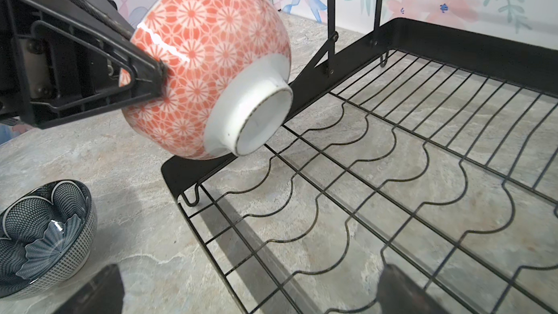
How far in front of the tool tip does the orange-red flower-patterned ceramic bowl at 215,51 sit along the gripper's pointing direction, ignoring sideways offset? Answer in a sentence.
The remaining forward travel before the fingers are even with the orange-red flower-patterned ceramic bowl at 215,51 is 6.8 centimetres.
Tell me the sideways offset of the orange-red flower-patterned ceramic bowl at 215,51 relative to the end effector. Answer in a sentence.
The side-to-side move that centers the gripper on the orange-red flower-patterned ceramic bowl at 215,51 is 2.0 centimetres to the left.
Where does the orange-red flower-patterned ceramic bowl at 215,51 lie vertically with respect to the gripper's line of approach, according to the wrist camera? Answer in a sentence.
Seen from the wrist camera, the orange-red flower-patterned ceramic bowl at 215,51 sits off the gripper axis vertically, at 6.0 centimetres up.
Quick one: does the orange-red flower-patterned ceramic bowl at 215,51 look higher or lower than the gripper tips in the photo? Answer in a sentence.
The orange-red flower-patterned ceramic bowl at 215,51 is higher in the photo.
